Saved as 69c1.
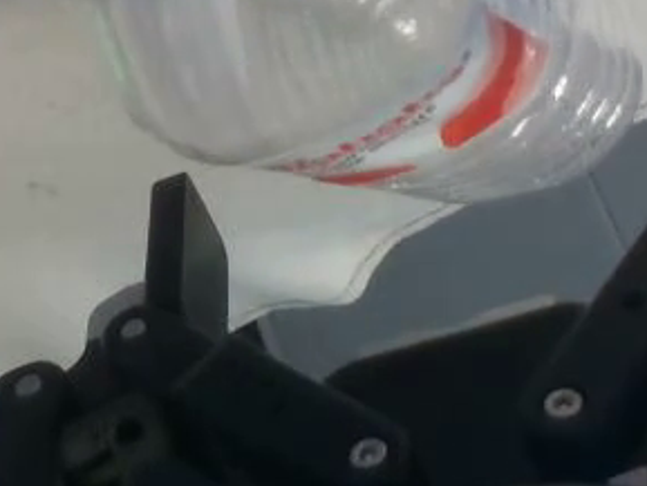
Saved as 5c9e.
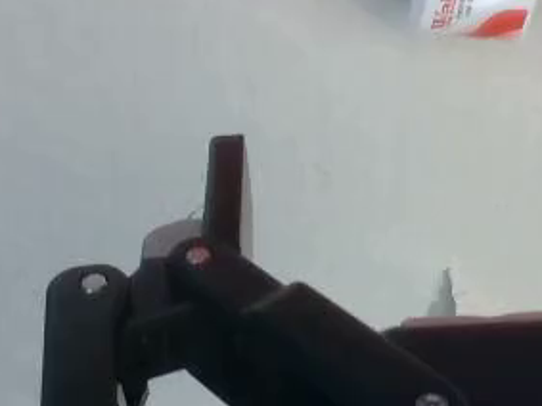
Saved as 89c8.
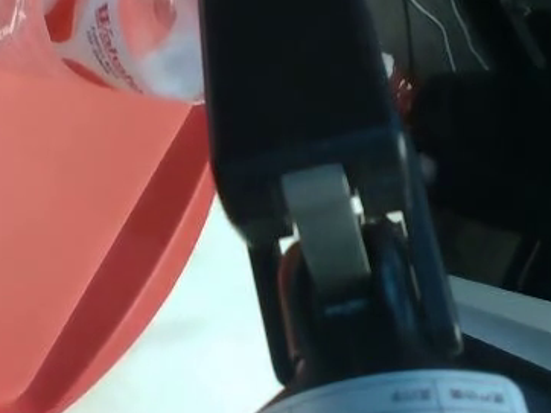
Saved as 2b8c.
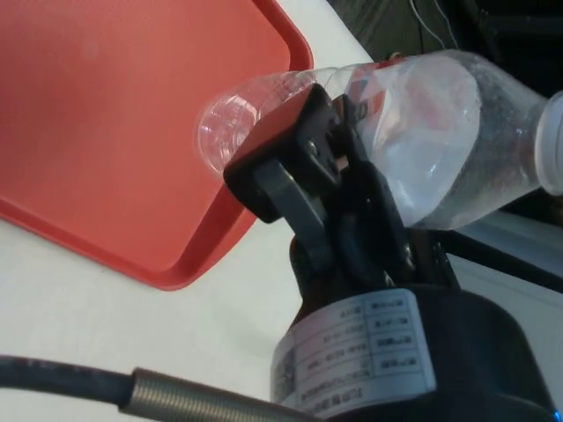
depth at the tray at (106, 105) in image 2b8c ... 39.8 cm
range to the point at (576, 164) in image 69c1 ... 33.0 cm
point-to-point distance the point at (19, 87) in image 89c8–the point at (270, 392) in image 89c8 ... 32.0 cm
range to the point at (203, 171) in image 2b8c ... 47.0 cm
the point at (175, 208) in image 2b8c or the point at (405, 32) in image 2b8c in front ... the point at (175, 208) in image 2b8c
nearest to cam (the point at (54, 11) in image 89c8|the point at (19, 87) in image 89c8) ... the point at (54, 11) in image 89c8
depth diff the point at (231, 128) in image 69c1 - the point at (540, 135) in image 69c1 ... -7.8 cm
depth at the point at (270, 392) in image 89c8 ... 69.4 cm
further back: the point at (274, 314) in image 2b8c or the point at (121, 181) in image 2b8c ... the point at (274, 314) in image 2b8c
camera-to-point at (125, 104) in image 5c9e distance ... 63.6 cm
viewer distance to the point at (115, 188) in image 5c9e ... 67.1 cm
